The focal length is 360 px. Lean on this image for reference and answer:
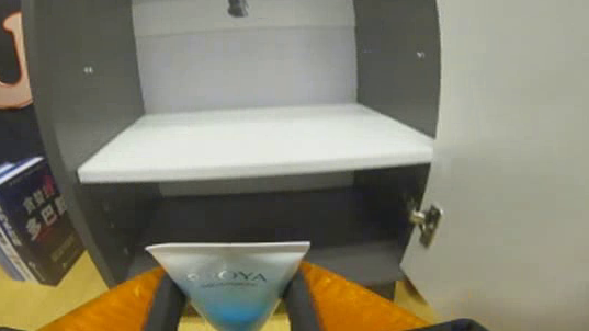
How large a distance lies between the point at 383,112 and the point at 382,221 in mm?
195

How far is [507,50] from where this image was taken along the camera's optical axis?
0.766 feet

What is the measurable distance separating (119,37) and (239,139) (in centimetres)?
25.7

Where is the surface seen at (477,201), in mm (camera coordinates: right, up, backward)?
(169, -39, -298)

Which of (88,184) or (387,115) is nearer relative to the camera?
(88,184)

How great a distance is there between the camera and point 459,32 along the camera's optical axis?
0.934 ft

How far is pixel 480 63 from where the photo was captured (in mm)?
268

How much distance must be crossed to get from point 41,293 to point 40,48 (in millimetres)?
506

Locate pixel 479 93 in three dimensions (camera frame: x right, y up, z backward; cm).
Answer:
(16.5, 6.8, -27.9)

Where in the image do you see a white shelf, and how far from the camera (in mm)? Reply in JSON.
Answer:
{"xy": [256, 141], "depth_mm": 392}

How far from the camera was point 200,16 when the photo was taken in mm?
561

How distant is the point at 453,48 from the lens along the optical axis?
0.299 metres

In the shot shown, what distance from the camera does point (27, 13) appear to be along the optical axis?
20.9cm

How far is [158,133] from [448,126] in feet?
1.133

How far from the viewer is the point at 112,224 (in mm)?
395

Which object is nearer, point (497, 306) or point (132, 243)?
point (497, 306)

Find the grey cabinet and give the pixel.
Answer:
(69, 11)

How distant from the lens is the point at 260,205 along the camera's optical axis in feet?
2.053

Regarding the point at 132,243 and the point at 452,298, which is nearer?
the point at 452,298
